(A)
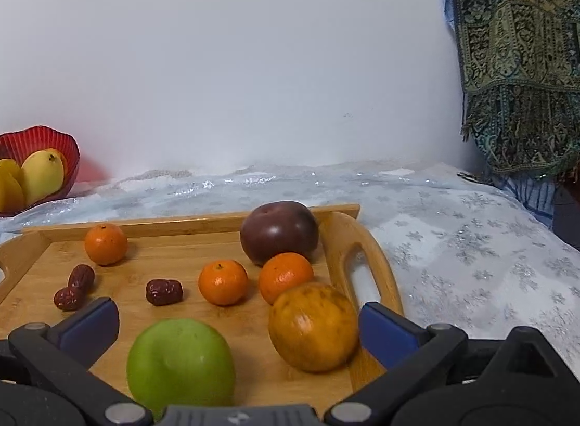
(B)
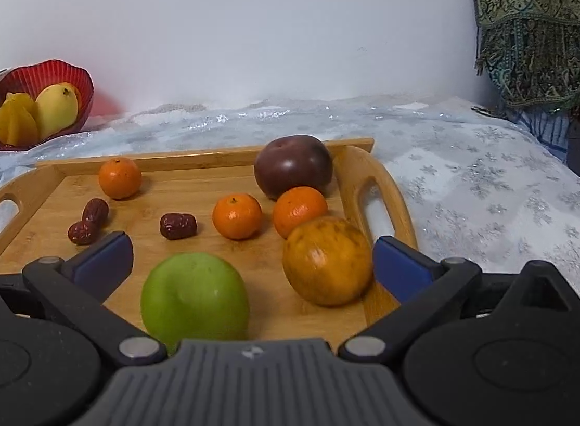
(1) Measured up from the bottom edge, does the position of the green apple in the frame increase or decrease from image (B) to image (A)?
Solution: decrease
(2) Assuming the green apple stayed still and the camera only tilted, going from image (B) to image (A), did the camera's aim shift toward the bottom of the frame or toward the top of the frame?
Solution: toward the top of the frame
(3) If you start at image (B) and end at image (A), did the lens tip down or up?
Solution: up
